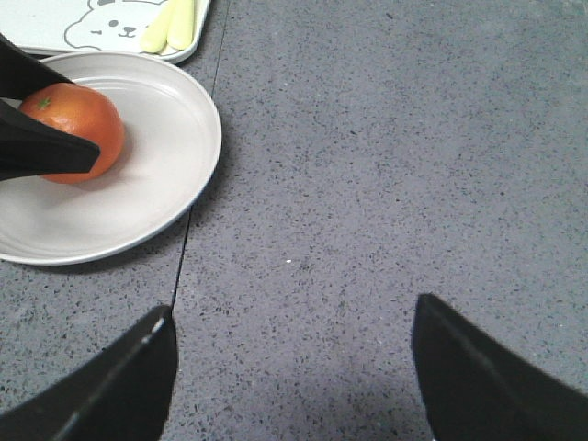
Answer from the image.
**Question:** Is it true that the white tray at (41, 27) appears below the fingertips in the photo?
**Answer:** no

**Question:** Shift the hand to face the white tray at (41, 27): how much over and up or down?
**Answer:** 24.2 centimetres left / 8.1 centimetres up

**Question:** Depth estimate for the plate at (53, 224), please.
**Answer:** 31.5 centimetres

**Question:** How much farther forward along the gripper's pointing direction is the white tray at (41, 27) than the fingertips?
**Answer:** 36.7 centimetres

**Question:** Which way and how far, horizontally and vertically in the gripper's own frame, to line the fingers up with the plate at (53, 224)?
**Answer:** 16.8 centimetres left / 4.9 centimetres down

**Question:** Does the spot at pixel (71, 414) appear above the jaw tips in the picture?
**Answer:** no

